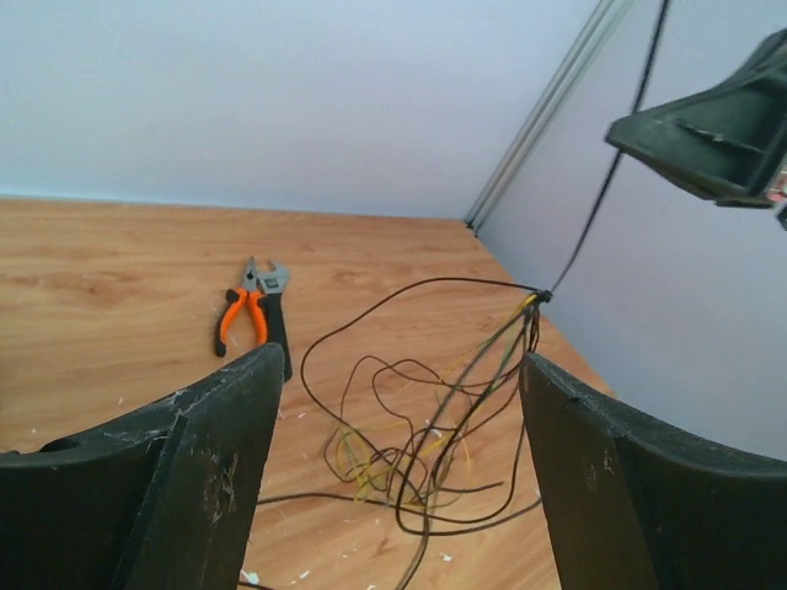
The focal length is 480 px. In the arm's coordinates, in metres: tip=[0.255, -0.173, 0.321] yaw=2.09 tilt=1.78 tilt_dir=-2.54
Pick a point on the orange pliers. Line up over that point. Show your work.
Orange pliers: at (247, 294)
Going straight down, the gripper lands: below the picture
Error right in the picture ≈ -0.080 m
Error up in the picture ≈ 0.337 m
Picture right, in the arm's axes = (cos(yaw), sin(yaw)) = (cos(2.09), sin(2.09)) = (-0.496, 0.868)
Picture up, in the arm's axes = (-sin(yaw), cos(yaw)) = (-0.868, -0.496)
Move = error right * picture right + error up * picture up = -0.080 * (-0.496, 0.868) + 0.337 * (-0.868, -0.496) = (-0.253, -0.237) m
New position = tip + move = (0.255, -0.173) + (-0.253, -0.237) = (0.002, -0.410) m
Distance to move = sqrt((-0.253)^2 + (-0.237)^2) = 0.347 m
Lined up to begin with (within 0.02 m)? 0.347 >= 0.02, so no
